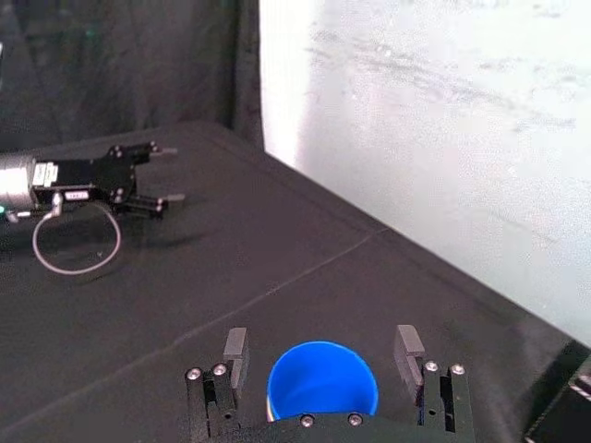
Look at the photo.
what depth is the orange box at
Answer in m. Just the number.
Not in the image.
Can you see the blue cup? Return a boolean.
True
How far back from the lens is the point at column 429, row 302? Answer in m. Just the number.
0.416
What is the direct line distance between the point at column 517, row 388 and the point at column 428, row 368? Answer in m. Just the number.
0.246
